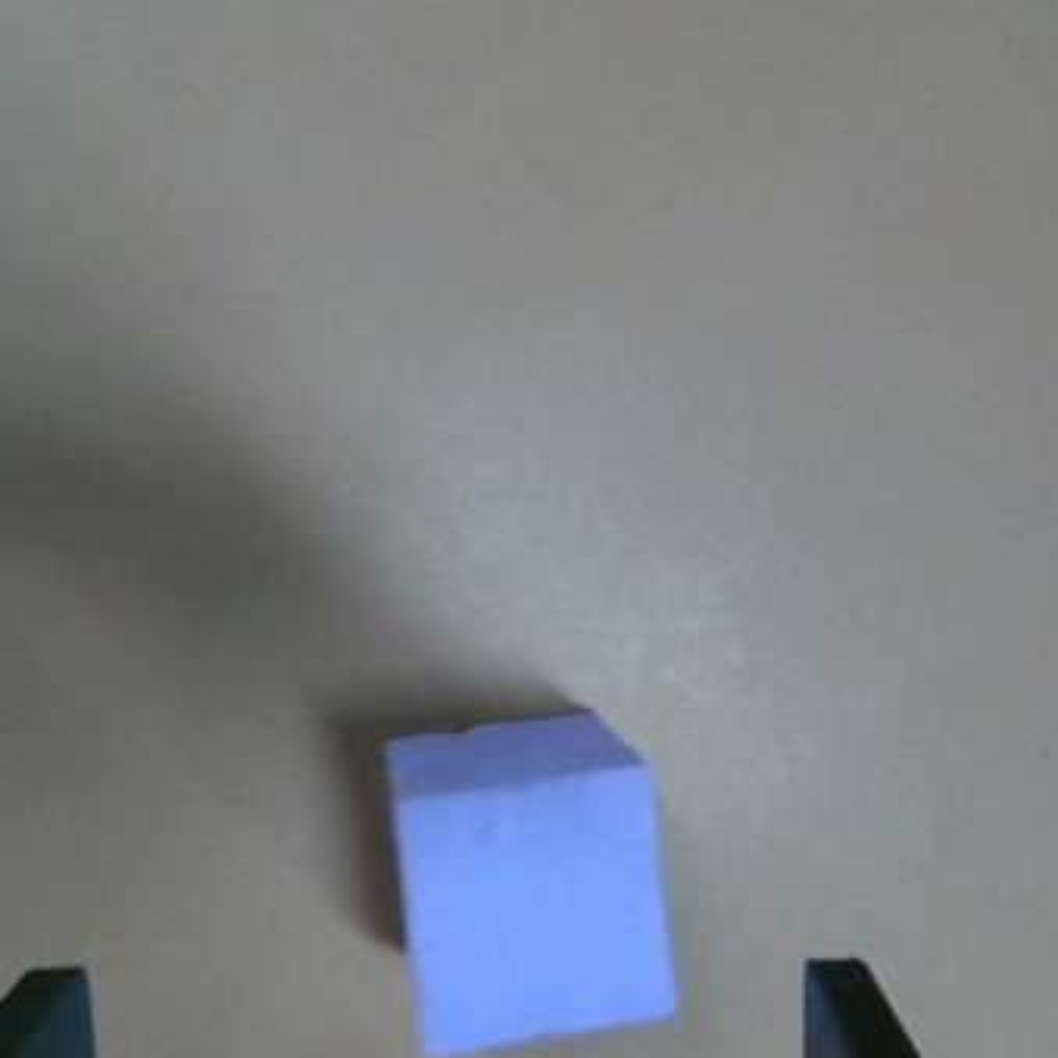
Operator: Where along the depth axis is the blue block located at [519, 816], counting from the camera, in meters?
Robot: About 0.270 meters from the camera.
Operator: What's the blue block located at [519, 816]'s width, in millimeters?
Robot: 58 millimeters or so.
